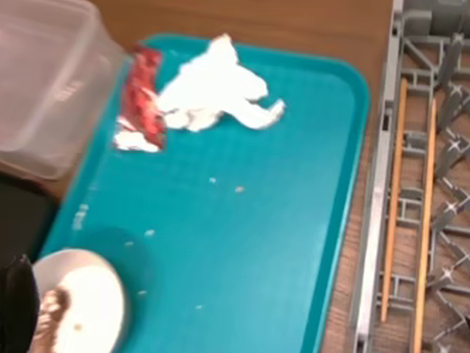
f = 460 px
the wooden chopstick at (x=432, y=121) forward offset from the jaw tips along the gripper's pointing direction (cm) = 35.2
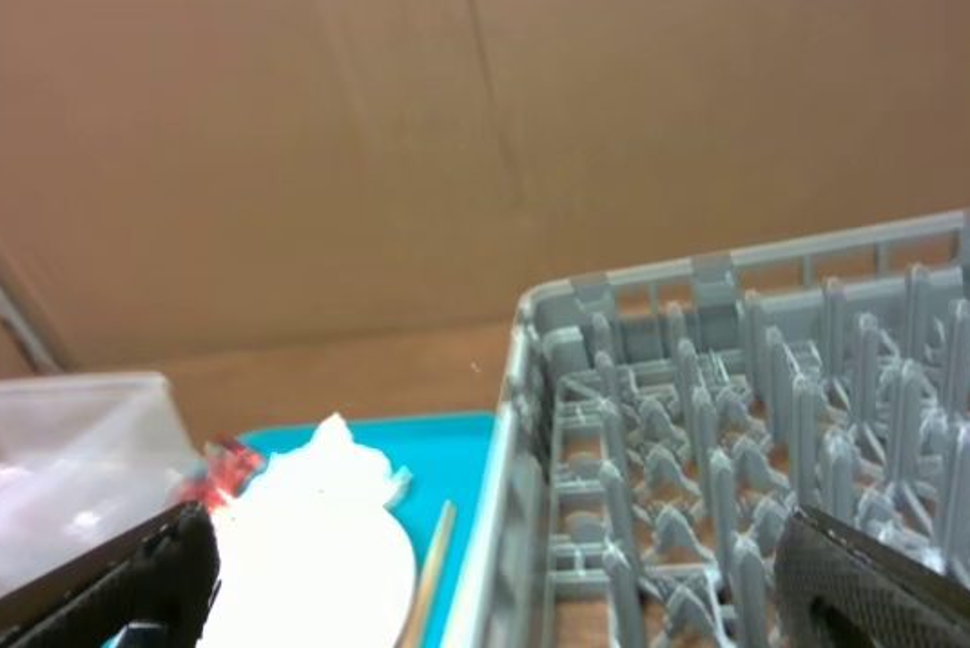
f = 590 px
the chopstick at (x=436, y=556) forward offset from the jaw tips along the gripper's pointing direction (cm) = 21.0
